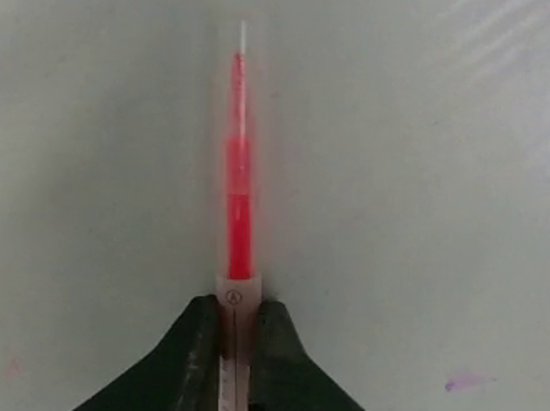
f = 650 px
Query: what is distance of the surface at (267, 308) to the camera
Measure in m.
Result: 0.135 metres
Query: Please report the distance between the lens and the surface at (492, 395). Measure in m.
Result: 0.154 metres
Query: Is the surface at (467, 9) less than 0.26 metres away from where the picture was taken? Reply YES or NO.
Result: YES
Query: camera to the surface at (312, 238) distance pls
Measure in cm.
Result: 14.1 centimetres
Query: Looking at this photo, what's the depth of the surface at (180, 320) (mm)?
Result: 127 millimetres
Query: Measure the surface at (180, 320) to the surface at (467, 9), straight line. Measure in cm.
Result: 8.0 centimetres
